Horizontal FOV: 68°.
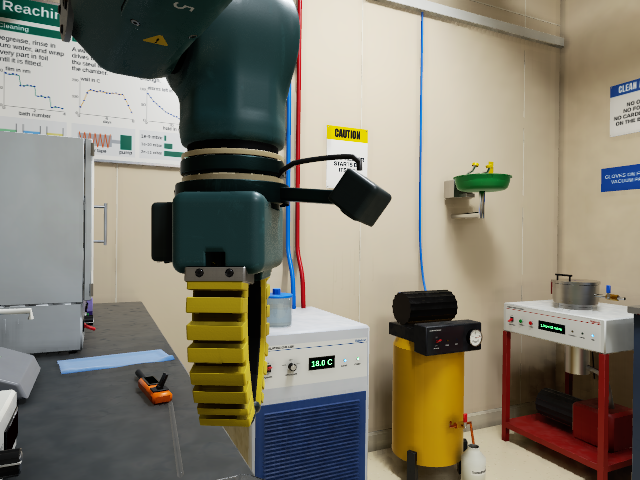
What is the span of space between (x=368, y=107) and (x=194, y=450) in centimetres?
218.1

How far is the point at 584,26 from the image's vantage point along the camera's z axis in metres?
2.969

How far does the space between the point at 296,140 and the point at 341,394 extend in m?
1.216

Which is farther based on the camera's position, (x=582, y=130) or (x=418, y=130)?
(x=582, y=130)

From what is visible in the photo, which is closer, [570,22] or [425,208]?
[425,208]

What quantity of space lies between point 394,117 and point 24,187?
6.387 ft

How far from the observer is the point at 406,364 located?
86.92 inches

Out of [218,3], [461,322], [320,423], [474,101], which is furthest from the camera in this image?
[474,101]

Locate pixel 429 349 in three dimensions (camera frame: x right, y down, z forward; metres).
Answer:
(0.482, 0.482, 2.088)

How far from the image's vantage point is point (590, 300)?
2.396m

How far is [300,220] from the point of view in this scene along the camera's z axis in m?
2.356

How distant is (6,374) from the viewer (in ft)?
2.569

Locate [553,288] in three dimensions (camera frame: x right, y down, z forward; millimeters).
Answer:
(1240, 258, 2519)

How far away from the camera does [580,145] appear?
2.987 metres

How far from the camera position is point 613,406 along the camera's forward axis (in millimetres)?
2361

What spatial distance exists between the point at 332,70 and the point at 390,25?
458 mm

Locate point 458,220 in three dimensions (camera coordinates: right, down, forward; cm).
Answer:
(81.2, -11.4, 278.0)

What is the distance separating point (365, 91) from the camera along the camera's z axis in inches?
98.69

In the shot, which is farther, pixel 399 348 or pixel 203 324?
pixel 399 348

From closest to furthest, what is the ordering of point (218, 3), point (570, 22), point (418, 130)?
1. point (218, 3)
2. point (418, 130)
3. point (570, 22)

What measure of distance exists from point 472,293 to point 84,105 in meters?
2.248

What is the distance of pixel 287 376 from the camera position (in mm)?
1688

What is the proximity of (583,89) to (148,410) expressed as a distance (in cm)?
317.9
